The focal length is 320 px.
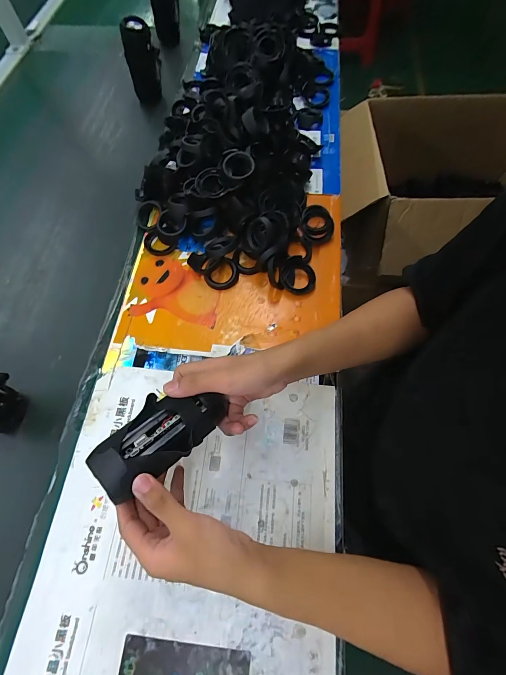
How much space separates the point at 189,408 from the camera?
363 mm

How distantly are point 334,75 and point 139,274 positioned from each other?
73.2 cm

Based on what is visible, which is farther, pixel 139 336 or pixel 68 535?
pixel 139 336

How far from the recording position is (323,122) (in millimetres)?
756

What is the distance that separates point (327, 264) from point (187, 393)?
37.1 centimetres

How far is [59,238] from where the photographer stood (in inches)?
26.49

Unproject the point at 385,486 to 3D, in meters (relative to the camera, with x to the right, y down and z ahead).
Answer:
(0.172, 0.193, 0.422)

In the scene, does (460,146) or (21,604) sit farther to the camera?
(460,146)

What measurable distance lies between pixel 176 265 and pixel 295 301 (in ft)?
0.742

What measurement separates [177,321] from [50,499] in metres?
0.306

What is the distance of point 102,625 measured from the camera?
381mm

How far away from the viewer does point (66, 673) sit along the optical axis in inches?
14.27

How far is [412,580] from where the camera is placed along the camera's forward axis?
1.147ft

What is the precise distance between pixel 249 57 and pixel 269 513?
887 millimetres

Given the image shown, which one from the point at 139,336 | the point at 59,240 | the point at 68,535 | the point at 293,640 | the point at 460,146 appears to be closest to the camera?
the point at 293,640

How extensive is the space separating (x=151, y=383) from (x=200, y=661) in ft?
1.115

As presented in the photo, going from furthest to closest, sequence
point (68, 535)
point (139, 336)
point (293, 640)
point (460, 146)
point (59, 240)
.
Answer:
1. point (460, 146)
2. point (59, 240)
3. point (139, 336)
4. point (68, 535)
5. point (293, 640)

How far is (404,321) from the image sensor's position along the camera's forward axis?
43.2 cm

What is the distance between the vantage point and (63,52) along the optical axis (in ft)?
3.191

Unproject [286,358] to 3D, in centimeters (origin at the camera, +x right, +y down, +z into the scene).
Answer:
(4.0, 2.6, 39.2)

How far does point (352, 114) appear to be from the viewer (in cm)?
87.2

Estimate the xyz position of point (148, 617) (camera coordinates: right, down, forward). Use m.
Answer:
(-0.124, 0.333, 0.385)

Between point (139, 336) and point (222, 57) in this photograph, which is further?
point (222, 57)
